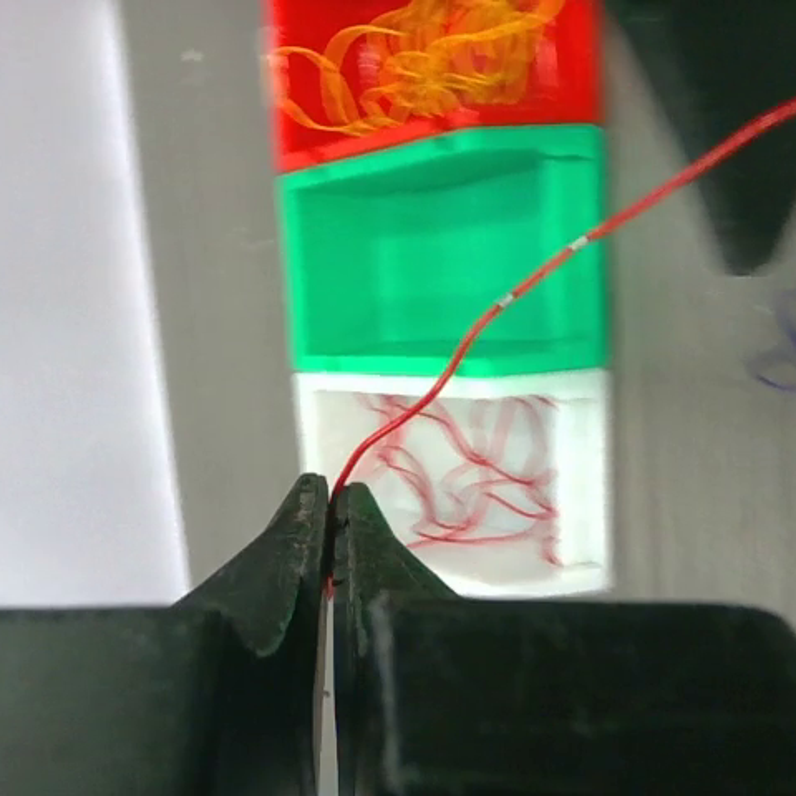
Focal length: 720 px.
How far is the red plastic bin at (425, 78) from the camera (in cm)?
40.5
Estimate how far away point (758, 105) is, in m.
0.152
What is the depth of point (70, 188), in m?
0.660
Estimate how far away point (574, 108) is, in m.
0.345
